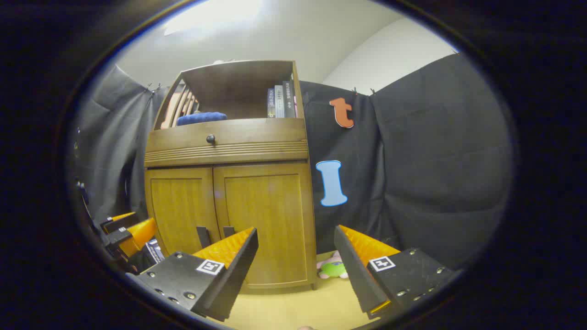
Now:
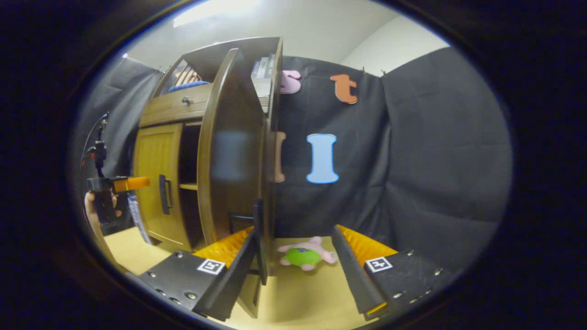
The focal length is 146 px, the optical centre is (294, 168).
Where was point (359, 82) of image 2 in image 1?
[353, 104]
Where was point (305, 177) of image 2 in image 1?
[319, 202]
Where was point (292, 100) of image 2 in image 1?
hidden
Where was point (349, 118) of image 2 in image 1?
[349, 142]
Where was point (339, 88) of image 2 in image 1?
[337, 113]
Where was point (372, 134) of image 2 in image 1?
[369, 155]
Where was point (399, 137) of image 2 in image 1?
[393, 155]
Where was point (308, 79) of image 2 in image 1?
[310, 106]
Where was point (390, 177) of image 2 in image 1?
[387, 189]
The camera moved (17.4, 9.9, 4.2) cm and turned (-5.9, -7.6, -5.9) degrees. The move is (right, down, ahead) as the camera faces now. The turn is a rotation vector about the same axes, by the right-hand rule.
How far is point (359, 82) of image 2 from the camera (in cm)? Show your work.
In image 1: (353, 104)
Lens distortion: too large to triangulate
Depth by eye ~ 81.7 cm
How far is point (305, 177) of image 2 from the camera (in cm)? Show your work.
In image 1: (319, 202)
Lens distortion: small
With the camera's turn undone = (319, 202) rotated by (5.9, 7.6, 5.9) degrees = (336, 191)
Disparity in x = 336 - 305 = 31 px
Pixels from centre = 336 - 294 = 42 px
Depth = (focal length * move right - pixels from centre * move ahead) / disparity = (146 * 17.4 - 42 * 4.2) / 31 = (2540.4 - 176.4) / 31 = 2364 / 31 = 76.3 cm
